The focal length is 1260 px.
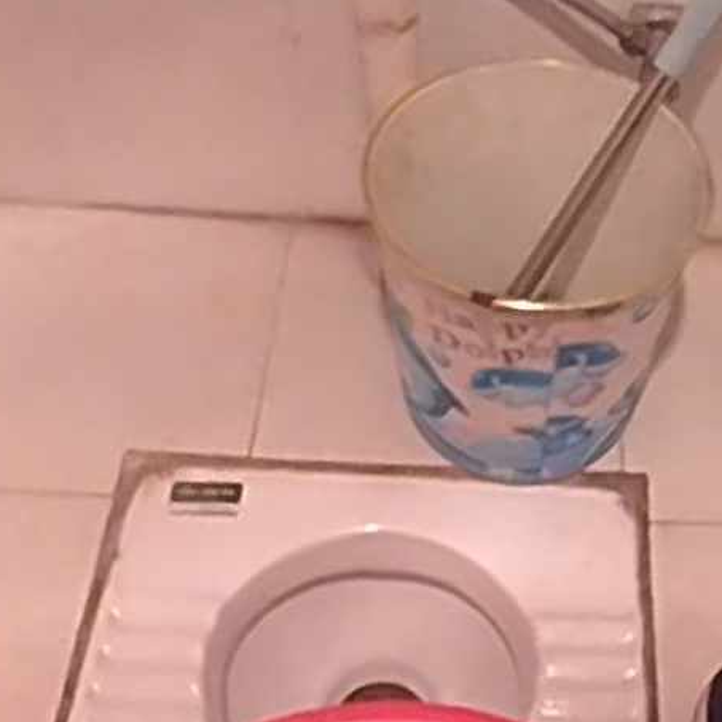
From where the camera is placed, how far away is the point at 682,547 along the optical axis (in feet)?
3.329

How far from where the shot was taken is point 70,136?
1.212 meters

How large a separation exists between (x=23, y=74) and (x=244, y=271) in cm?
25.9

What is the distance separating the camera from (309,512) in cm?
105.2

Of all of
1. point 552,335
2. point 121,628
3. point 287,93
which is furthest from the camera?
point 287,93

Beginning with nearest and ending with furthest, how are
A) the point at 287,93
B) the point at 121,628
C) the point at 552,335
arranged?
1. the point at 552,335
2. the point at 121,628
3. the point at 287,93

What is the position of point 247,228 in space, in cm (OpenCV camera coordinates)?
(-10.6, -12.9, 123.0)

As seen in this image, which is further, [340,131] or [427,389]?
[340,131]

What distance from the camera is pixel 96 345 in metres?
1.138

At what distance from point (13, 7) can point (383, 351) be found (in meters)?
0.427

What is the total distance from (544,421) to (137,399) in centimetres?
36.4

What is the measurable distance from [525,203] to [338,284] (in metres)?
0.210

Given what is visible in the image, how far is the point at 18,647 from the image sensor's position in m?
0.990

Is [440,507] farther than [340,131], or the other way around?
[340,131]

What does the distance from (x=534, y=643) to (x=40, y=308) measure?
20.40 inches

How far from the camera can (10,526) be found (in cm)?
104.9

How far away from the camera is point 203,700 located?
0.973 metres

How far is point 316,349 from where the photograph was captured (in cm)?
115.2

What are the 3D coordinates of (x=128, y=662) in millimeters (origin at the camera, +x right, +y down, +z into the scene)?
(-164, 216, 971)

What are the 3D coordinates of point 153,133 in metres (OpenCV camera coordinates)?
(-0.191, -0.215, 1.198)

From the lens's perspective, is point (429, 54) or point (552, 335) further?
point (429, 54)

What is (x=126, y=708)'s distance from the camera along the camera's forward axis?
0.954 m

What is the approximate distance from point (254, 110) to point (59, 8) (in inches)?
7.20
